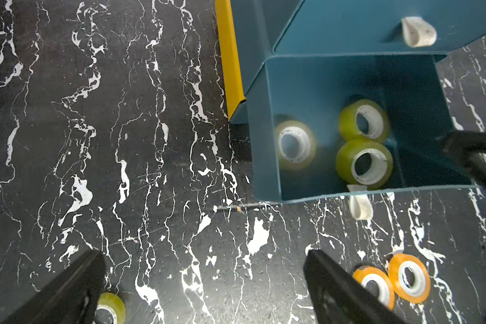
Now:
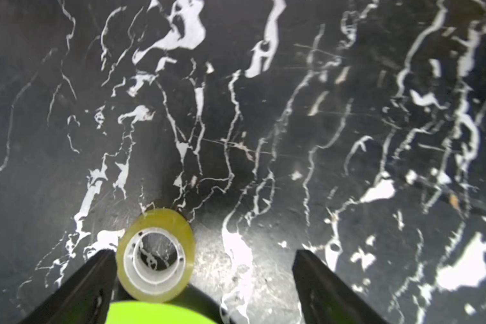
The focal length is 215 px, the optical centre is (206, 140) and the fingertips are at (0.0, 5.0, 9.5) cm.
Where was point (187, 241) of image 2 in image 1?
[116, 304]
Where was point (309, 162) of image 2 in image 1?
[166, 227]
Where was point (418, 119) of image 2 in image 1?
[206, 181]
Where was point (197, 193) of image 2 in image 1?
[115, 275]
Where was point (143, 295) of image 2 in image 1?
out of view
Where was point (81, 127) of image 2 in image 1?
[39, 275]
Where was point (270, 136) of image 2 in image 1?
[142, 225]
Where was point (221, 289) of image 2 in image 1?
[147, 322]
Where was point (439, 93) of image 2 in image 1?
[209, 166]
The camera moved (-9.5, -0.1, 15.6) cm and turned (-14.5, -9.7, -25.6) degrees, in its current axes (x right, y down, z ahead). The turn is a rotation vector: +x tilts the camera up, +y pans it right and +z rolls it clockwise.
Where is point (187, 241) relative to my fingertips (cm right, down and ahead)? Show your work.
Same point in image 1: (116, 304)
Lens distortion: small
With the camera's turn undone = (116, 304) rotated by (14.5, 9.7, 25.6) degrees = (124, 189)
Parallax in x = 124 - 187 = -63 px
Pixels from centre = 124 - 206 = -82 px
Depth = (focal length * move right - pixels from centre * move ahead) / parallax = (215 * (-9.5) - (-82) * 15.6) / (-63) = (-2042.5 - (-1279.2)) / (-63) = -763.3 / (-63) = 12.1 cm
Right of the camera: about -1.1 cm
Down from the camera: about 5.4 cm
Offset = (right, down, depth) - fingertips = (-1.1, 5.4, 12.1) - (0.0, 5.0, 9.5) = (-1.1, 0.4, 2.6) cm
If I closed now, would that point be between the fingertips? no
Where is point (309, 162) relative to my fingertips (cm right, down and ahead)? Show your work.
Same point in image 1: (166, 227)
Lens distortion: small
With the camera's turn undone = (166, 227) rotated by (14.5, 9.7, 25.6) degrees = (184, 153)
Parallax in x = 184 - 309 = -125 px
Pixels from centre = 184 - 206 = -22 px
Depth = (focal length * move right - pixels from centre * move ahead) / parallax = (215 * (-9.5) - (-22) * 15.6) / (-125) = (-2042.5 - (-343.2)) / (-125) = -1699.3 / (-125) = 13.6 cm
Right of the camera = (x - centre x) * depth / focal length = (309 - 206) * 13.6 / 215 = 6.5 cm
Down from the camera = (y - centre y) * depth / focal length = (162 - 140) * 13.6 / 215 = 1.4 cm
Offset = (right, down, depth) - fingertips = (6.5, 1.4, 13.6) - (0.0, 5.0, 9.5) = (6.5, -3.6, 4.1) cm
If I closed now, would that point be between the fingertips? no
